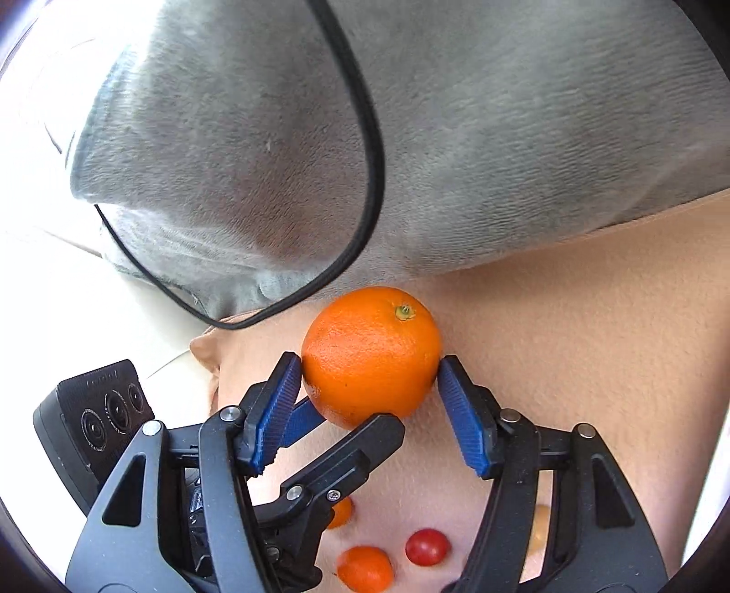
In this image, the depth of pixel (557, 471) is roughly 5.6 cm.
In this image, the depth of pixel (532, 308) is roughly 11.8 cm.
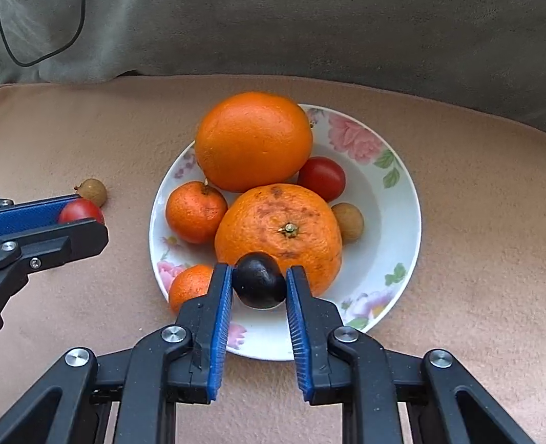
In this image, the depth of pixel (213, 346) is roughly 7.8 cm.
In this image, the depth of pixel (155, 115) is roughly 27.8 cm.
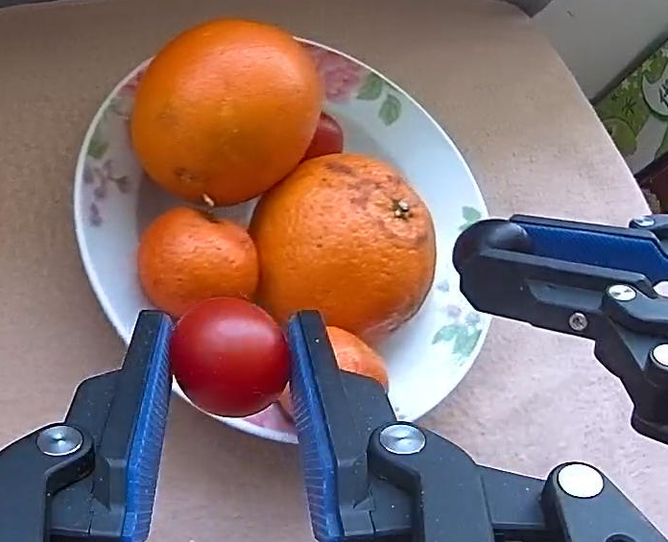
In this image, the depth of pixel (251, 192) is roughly 19.6 cm.
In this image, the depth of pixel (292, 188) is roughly 19.9 cm.
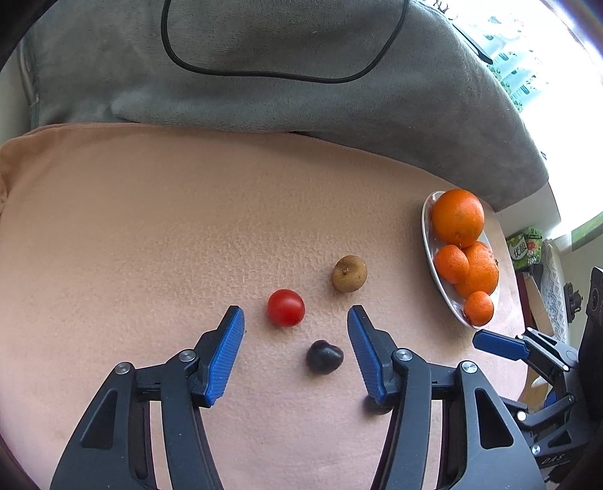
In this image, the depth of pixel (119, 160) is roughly 14.6 cm.
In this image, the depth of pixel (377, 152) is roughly 23.4 cm.
